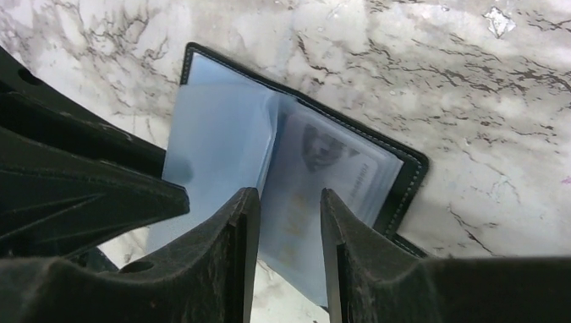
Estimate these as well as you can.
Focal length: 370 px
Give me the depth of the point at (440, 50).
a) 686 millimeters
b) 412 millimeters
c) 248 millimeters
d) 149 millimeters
d
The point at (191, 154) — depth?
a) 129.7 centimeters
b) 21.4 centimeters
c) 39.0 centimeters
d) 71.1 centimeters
b
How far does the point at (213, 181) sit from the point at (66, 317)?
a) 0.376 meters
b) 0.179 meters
b
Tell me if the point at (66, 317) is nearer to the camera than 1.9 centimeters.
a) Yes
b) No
b
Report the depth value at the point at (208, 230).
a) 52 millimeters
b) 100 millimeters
b
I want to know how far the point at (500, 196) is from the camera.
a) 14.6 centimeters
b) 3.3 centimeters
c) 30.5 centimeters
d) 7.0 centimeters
a
